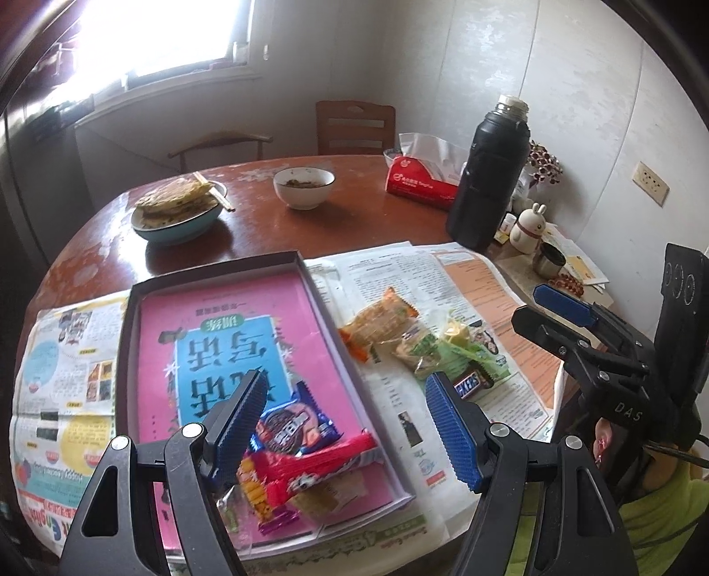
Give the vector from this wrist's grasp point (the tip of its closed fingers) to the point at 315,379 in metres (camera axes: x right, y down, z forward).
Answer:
(-0.032, 0.037, 0.123)

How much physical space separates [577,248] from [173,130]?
5.235 feet

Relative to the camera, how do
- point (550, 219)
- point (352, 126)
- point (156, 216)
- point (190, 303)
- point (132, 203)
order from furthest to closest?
point (352, 126), point (550, 219), point (132, 203), point (156, 216), point (190, 303)

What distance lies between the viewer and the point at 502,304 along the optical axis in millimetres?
378

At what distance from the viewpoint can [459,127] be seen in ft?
2.81

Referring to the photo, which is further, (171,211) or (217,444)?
(171,211)

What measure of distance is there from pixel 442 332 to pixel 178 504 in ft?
1.05

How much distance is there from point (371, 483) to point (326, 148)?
1.26 meters

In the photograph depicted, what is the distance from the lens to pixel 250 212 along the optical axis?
46.6 cm

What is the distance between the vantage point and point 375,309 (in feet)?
1.00

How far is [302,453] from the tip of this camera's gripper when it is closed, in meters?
0.10

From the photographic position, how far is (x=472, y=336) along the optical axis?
32.6 centimetres

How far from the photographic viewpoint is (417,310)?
344mm

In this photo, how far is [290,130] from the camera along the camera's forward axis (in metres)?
1.13

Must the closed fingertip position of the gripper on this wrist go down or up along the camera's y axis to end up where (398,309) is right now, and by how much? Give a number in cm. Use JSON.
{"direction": "up", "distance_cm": 2.8}

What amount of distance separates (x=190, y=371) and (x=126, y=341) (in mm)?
86

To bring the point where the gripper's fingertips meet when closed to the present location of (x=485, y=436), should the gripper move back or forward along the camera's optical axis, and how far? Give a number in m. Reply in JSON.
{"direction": "back", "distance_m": 0.059}

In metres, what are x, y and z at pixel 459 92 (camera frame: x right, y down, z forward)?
(0.434, -0.833, 0.775)

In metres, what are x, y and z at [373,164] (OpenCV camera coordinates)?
(0.071, -0.406, 0.726)

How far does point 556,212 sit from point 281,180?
0.82 m

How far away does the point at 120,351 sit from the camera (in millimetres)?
202

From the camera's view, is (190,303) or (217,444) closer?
(217,444)

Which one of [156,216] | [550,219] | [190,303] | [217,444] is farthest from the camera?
[550,219]

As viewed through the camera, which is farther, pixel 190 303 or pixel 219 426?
pixel 190 303

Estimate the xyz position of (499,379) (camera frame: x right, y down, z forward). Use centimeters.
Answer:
(18.2, 9.2, 28.6)

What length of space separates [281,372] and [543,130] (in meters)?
0.97

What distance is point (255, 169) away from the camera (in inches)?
24.35
